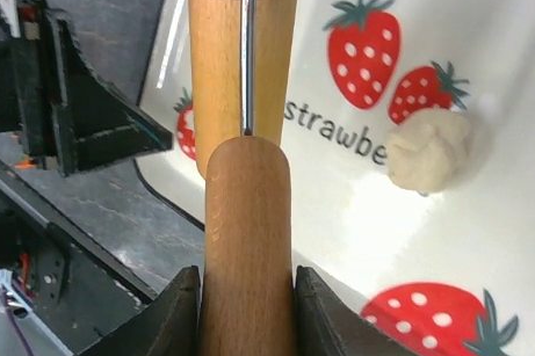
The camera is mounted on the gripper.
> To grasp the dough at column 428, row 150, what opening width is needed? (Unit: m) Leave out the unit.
0.040
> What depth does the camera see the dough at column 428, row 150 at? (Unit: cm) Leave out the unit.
24.2
